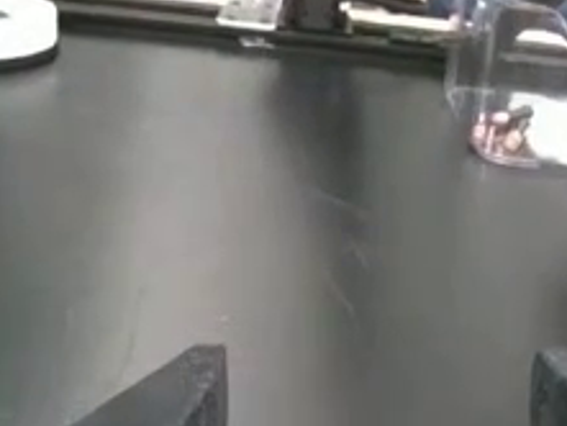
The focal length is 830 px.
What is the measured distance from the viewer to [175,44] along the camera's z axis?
908 mm

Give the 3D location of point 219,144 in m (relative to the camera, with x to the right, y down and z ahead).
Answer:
(-0.051, -0.054, 0.667)

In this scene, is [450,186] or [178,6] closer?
[450,186]

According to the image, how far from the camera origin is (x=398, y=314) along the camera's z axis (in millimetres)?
469

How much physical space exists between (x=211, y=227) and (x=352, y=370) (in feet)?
0.545

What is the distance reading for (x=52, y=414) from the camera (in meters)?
0.376

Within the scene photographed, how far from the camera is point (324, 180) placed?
62.1cm

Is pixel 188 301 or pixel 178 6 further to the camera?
pixel 178 6

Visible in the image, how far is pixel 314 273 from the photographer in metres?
0.502

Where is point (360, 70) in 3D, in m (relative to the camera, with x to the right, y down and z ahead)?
(0.080, -0.147, 0.867)

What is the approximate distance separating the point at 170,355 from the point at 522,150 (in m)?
0.372

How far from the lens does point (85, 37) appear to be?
90.6 centimetres

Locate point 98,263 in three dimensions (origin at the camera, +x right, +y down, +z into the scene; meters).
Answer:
(-0.109, 0.030, 0.495)

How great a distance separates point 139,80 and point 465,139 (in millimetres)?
309

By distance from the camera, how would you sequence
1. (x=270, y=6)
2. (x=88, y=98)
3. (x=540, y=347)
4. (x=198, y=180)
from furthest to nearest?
1. (x=270, y=6)
2. (x=88, y=98)
3. (x=198, y=180)
4. (x=540, y=347)

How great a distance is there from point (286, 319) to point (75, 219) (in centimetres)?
16.7

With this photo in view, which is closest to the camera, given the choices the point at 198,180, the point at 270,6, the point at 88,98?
the point at 198,180

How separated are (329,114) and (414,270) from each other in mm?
265

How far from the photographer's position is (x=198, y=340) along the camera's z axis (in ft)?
1.421

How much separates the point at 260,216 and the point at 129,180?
103 mm

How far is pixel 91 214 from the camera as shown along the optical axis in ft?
1.798

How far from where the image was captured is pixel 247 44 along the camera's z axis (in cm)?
92.6

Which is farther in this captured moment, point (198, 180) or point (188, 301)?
point (198, 180)
